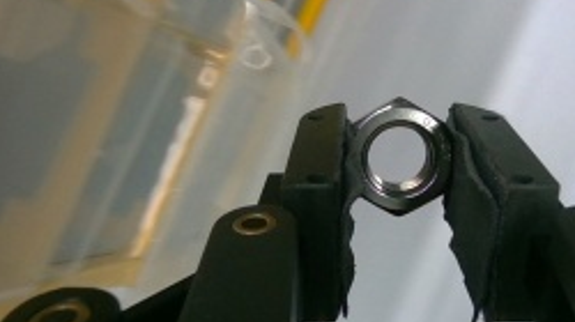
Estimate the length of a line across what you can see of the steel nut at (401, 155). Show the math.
Real size ~ 2.4 cm
Opposite edges: (377, 108), (425, 202)
Size in the image = sqrt((425 - 377)**2 + (202 - 108)**2) = 106 px
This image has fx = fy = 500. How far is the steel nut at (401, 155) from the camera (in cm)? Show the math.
Depth = focal length * real size / size in the image = 500 * 2.4 / 106 = 11.3 cm
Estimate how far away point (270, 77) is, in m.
0.380
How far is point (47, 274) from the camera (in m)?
0.220
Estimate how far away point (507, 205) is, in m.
0.082
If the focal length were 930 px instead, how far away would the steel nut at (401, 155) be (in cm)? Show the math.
Depth = focal length * real size / size in the image = 930 * 2.4 / 106 = 21.1 cm
